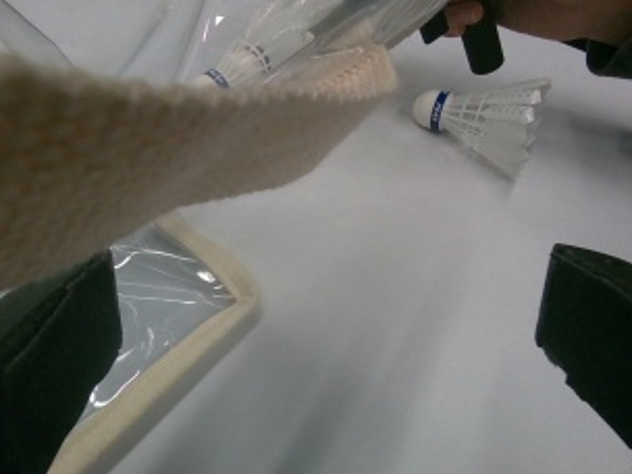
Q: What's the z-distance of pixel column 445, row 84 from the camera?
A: 0.382 metres
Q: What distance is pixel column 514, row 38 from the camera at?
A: 0.511 metres
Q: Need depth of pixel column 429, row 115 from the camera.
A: 0.306 metres
